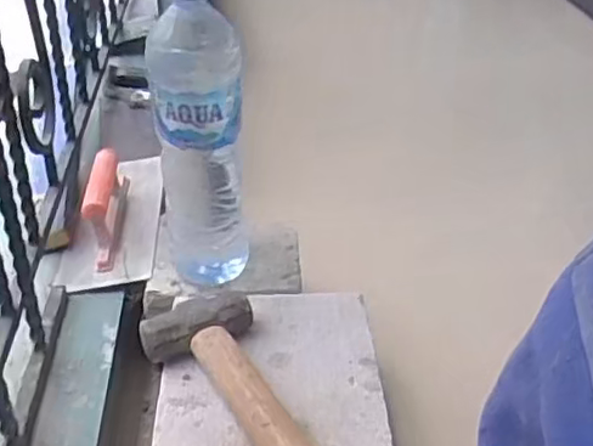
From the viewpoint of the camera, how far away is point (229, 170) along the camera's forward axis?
76.1 cm

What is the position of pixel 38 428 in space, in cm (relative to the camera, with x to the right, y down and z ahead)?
(-21.9, 17.4, 63.4)

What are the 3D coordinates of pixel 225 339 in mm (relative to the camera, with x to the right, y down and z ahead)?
(-63, 104, 664)

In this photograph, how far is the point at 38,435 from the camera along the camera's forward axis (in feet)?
2.055

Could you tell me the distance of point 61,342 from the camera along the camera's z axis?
72.3 cm

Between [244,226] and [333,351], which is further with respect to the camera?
[244,226]

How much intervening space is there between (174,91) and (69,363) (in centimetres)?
27.5

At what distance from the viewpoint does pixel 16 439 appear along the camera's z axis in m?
0.604

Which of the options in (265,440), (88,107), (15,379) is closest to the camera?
(265,440)

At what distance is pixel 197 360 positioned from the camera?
2.194 feet

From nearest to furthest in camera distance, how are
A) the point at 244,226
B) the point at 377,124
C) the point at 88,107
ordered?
the point at 244,226 → the point at 88,107 → the point at 377,124

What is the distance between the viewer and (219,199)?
0.776 meters

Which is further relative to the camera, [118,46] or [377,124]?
[377,124]

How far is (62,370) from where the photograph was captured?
69.4 cm

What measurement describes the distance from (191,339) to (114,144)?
1.795 feet

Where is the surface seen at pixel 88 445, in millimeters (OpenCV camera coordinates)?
(-174, 185, 624)

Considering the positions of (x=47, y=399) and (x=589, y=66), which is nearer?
(x=47, y=399)

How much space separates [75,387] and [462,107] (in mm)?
1246

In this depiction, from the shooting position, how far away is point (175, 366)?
66.9cm

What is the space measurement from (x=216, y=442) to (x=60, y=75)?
488 mm

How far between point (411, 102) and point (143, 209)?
3.038 feet

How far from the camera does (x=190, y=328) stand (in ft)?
2.204

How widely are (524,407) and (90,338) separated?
0.587 metres
